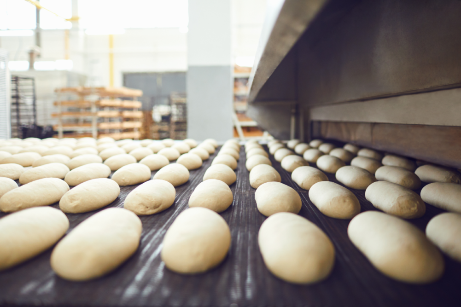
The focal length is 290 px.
Measured across, the bread dough loaf at pixel (x=395, y=248) comes to 0.083 meters.
